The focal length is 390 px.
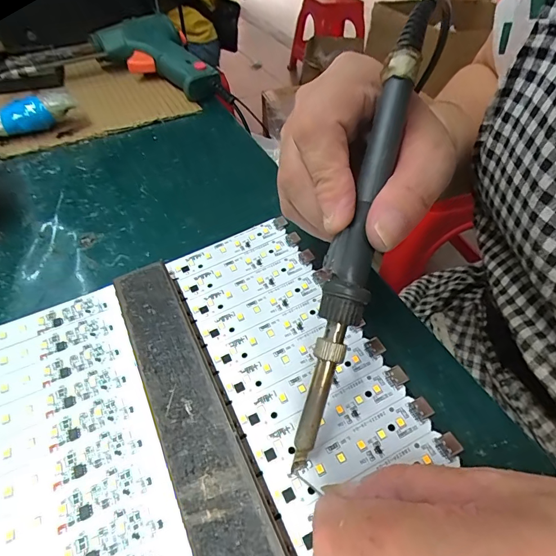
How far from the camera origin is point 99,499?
0.159 metres

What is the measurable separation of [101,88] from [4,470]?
0.368 meters

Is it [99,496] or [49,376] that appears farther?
[49,376]

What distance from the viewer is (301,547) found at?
0.473ft

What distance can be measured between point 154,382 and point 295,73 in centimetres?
264.3

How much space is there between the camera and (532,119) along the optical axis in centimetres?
19.9

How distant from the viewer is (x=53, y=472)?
6.54 inches

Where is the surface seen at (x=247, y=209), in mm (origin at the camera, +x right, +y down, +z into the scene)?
(-23, -50, 286)

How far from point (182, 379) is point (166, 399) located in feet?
0.035

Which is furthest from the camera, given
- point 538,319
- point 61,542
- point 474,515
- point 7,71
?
point 7,71

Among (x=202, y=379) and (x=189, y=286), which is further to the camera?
(x=189, y=286)

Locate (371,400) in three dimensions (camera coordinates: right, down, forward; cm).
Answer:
(4.2, 5.6, 17.6)

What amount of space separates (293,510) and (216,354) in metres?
0.079

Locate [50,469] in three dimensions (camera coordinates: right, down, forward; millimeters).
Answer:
(-98, 83, 167)

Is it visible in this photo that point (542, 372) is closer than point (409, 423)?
No

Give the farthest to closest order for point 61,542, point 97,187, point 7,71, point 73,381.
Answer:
point 7,71 → point 97,187 → point 73,381 → point 61,542

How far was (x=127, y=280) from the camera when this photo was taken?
0.213 metres

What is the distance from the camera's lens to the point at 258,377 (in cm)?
18.9

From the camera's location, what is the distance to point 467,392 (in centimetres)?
19.3

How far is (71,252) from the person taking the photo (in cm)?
25.7

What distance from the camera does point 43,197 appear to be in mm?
294

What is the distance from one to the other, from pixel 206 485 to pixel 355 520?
70 mm

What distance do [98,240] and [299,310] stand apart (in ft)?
0.496
